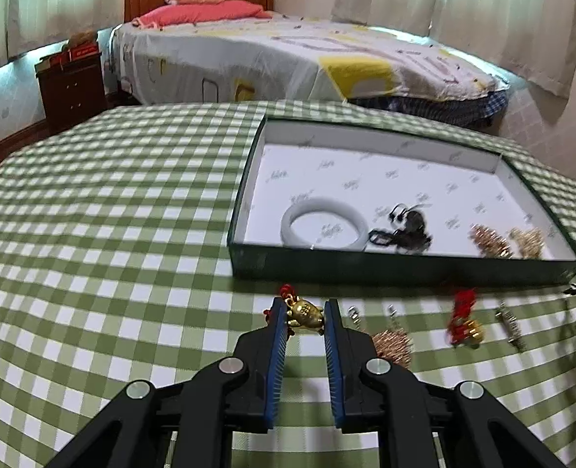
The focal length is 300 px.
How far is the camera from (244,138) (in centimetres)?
36.7

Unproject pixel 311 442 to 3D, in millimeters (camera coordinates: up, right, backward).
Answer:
(-106, 10, -128)

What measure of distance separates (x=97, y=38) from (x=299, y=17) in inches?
63.35

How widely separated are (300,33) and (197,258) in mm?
979

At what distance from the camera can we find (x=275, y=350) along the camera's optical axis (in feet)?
0.271

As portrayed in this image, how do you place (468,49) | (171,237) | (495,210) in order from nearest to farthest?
(171,237), (495,210), (468,49)

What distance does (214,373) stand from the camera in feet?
0.229

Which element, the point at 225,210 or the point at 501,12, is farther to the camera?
the point at 501,12

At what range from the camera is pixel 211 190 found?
280mm

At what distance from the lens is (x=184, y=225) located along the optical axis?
242 mm

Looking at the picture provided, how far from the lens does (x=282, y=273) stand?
199 millimetres

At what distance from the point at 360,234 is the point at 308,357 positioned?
113 mm

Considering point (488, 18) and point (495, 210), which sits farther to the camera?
point (488, 18)

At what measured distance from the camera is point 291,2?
210.4cm

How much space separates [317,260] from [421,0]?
192.6 centimetres

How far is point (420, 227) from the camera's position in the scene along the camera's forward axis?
235 millimetres

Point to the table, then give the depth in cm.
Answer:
(60, 260), 20.1 cm

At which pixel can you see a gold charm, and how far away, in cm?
[305, 314], 12.4 cm

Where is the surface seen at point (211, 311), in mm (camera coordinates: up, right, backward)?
(-49, -49, -185)
